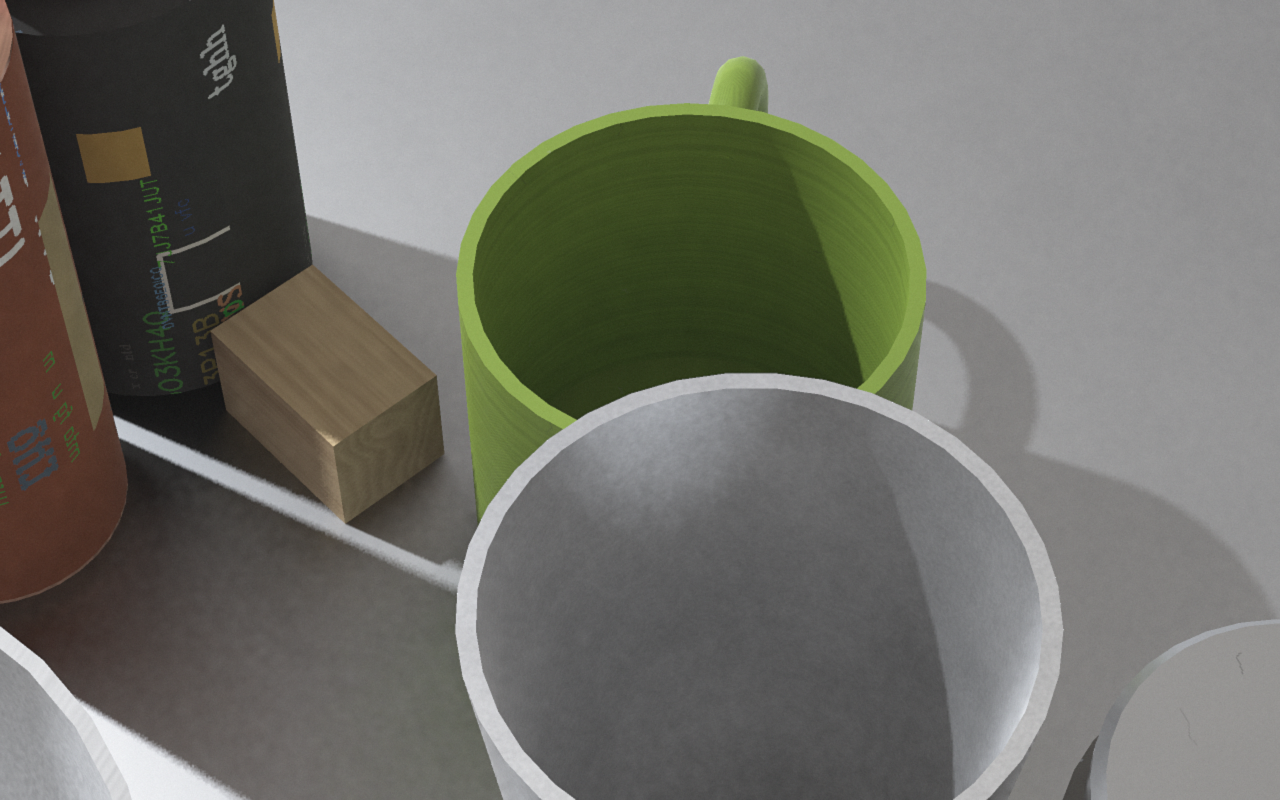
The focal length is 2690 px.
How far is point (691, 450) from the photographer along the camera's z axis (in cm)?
43.1

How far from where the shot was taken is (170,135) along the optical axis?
50.5cm

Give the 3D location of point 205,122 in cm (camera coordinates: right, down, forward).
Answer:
(-8.2, -5.2, 50.8)

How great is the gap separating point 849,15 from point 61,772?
282 millimetres

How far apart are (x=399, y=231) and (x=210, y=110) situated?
9.5 centimetres

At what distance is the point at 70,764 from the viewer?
45.1 centimetres

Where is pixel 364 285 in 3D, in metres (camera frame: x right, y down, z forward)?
(-0.060, -0.025, 0.587)

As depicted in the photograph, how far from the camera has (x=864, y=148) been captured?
612 millimetres

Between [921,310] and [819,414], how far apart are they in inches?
2.49

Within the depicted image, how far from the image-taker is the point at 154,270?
1.741 feet

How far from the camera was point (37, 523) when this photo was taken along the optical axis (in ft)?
1.695

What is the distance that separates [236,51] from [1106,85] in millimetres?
219

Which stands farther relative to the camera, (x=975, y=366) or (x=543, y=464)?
(x=975, y=366)

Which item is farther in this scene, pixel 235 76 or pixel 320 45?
pixel 320 45

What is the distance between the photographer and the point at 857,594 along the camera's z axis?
449mm

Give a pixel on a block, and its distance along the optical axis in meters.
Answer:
[329, 392], 0.535 meters

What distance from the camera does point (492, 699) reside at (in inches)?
15.25

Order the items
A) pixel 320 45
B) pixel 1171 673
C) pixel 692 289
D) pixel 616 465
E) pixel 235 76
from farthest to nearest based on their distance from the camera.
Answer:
pixel 320 45
pixel 692 289
pixel 235 76
pixel 616 465
pixel 1171 673
